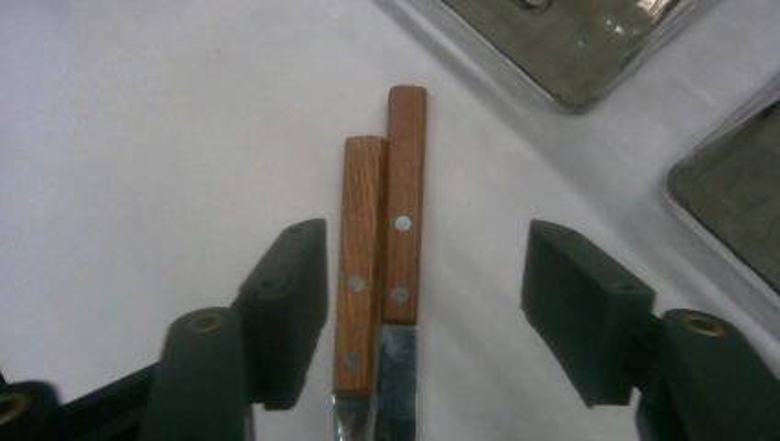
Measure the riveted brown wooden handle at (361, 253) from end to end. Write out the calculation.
True span: about 9.6 cm
Edge pixels: (354, 396), (367, 136)
Apparent span = sqrt((367 - 354)^2 + (396 - 136)^2) = 260 px
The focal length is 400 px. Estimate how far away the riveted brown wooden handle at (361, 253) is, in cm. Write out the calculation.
Depth = focal length * true span / apparent span = 400 * 9.6 / 260 = 14.8 cm
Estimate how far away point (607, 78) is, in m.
0.149
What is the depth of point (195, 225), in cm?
16.4
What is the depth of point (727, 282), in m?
0.148
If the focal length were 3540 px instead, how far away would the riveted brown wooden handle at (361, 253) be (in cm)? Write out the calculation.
Depth = focal length * true span / apparent span = 3540 * 9.6 / 260 = 130.7 cm
